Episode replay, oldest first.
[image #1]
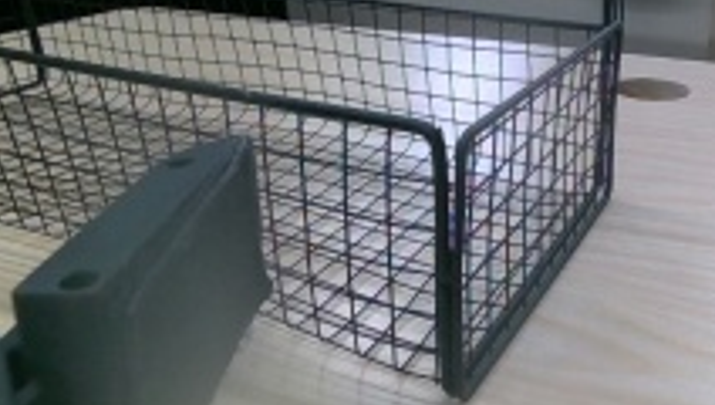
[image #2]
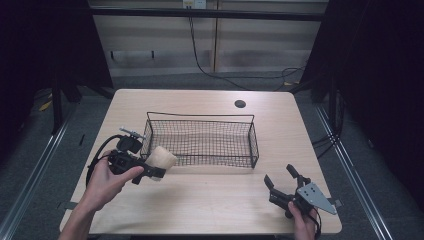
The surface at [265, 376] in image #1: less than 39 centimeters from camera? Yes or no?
yes

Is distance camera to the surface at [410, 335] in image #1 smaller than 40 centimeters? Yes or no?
yes

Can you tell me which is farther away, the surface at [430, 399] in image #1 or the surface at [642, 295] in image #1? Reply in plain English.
Looks like the surface at [642, 295] in image #1.

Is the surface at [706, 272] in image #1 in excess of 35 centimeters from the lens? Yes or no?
no

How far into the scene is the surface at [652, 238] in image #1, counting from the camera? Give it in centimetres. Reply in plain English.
Looks like 28.5 centimeters.

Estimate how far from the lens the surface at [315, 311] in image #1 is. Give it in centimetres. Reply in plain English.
The depth is 25.3 centimeters.

